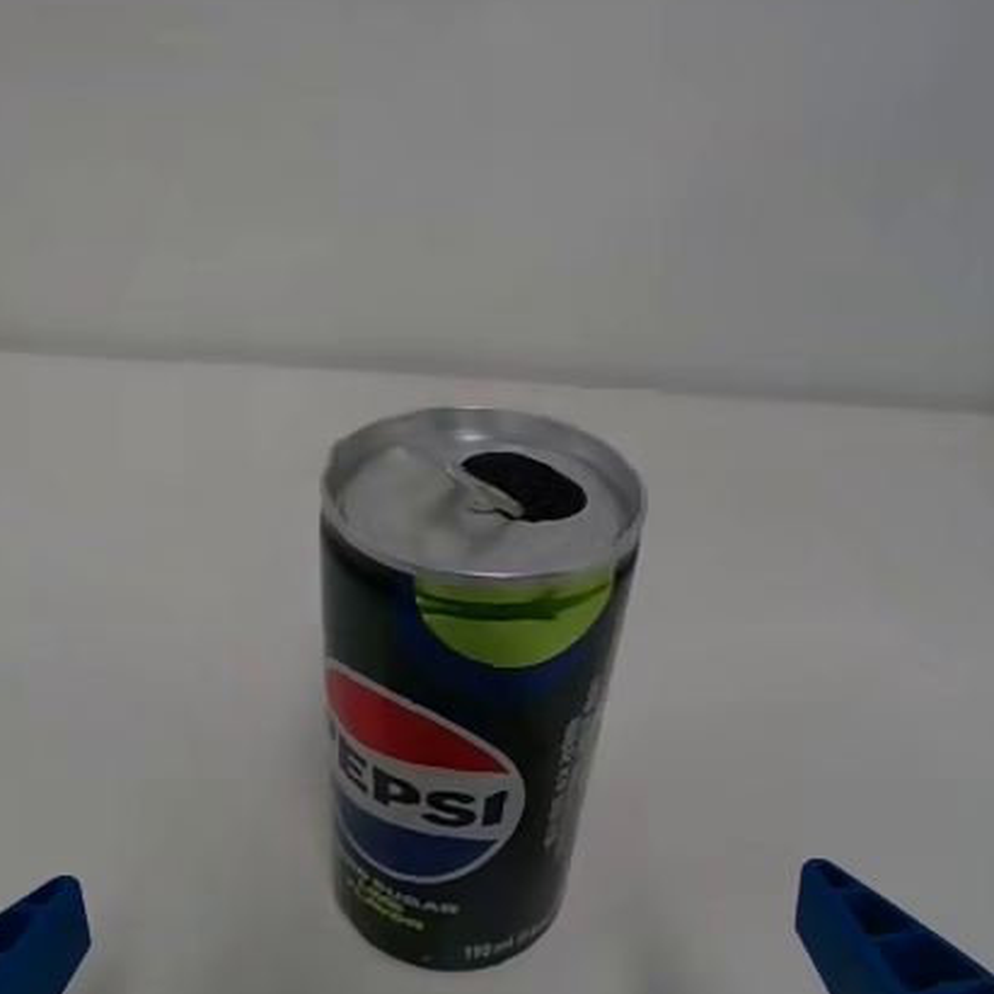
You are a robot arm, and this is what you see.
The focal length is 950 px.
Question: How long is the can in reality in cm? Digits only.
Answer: 11.1

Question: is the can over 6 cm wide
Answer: no

